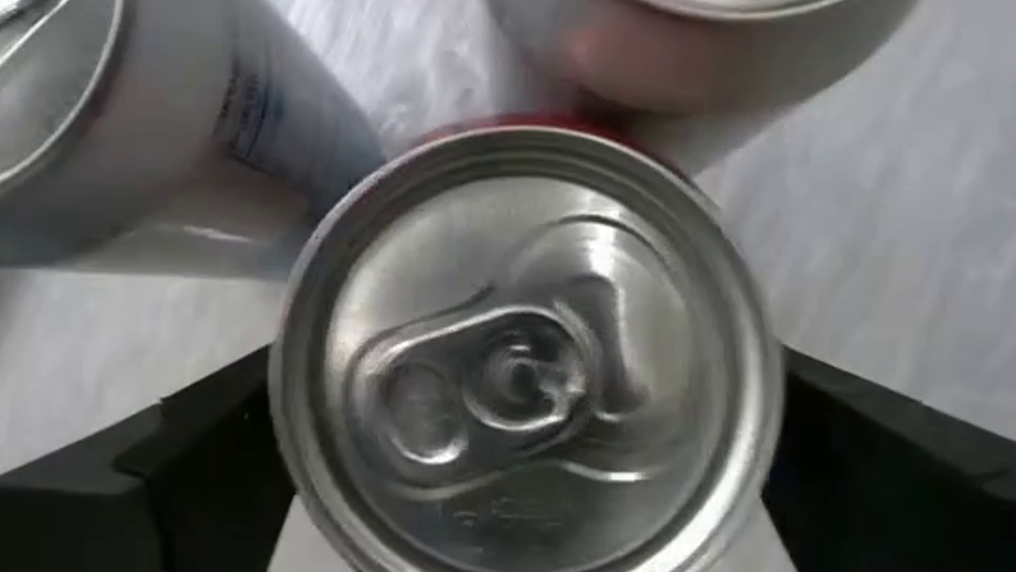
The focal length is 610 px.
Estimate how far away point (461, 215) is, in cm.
7.4
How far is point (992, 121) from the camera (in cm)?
17.7
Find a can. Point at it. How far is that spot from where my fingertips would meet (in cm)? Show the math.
Where the fingertips would meet: pixel (529, 357), depth ≈ 11.0 cm
Can: pixel (525, 377), depth ≈ 7.1 cm
Ahead = object depth − fingertip depth = 7.1 − 11.0 = -3.9 cm
Right of the fingertips ≈ -0.4 cm
Down from the fingertips ≈ -0.4 cm
Total distance = √(ahead² + right² + down²) = √((-3.9)² + (-0.4)² + (-0.4)²) = 3.9 cm
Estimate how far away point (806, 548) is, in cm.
8.4
